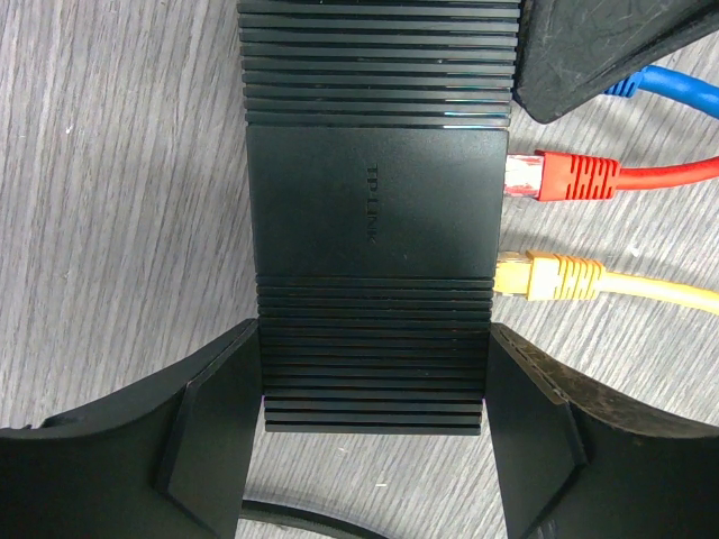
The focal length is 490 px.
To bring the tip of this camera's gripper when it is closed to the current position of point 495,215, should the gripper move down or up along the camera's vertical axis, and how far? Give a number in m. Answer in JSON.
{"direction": "up", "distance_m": 0.033}

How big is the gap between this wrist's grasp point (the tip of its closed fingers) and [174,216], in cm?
7.0

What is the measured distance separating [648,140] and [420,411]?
0.366 feet

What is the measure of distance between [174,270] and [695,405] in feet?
0.660

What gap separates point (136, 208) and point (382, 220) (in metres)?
0.079

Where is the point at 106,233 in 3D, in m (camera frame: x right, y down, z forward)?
(-0.079, -0.011, 0.153)

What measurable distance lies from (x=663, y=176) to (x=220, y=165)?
129mm

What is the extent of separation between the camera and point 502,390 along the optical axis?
11.7 centimetres

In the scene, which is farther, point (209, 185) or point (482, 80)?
point (209, 185)

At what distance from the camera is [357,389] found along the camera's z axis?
5.49 inches

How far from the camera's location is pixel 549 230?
0.158 meters

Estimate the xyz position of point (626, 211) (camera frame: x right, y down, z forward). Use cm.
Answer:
(8.9, -1.9, 15.7)

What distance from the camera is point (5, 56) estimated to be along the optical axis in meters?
0.136

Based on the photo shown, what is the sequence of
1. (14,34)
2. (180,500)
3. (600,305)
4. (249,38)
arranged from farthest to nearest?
(600,305) > (14,34) > (249,38) > (180,500)

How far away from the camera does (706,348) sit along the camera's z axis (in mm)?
176

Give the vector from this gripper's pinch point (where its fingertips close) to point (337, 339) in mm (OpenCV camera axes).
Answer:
(-9, 1, -14)

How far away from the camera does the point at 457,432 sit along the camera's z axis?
0.467 ft

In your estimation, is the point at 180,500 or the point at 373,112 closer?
the point at 180,500

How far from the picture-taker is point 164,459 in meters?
0.078

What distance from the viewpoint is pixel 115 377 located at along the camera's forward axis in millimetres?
170

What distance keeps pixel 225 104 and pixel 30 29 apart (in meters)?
0.054

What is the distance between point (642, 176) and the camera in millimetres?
134

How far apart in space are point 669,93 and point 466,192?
0.060 meters

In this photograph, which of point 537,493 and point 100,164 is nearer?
point 537,493

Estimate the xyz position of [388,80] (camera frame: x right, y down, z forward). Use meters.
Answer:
(0.007, -0.045, 0.115)

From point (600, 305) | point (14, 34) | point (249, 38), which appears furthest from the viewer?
point (600, 305)

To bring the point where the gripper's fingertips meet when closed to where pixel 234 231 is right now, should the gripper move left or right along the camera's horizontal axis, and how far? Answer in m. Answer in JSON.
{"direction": "left", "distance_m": 0.042}
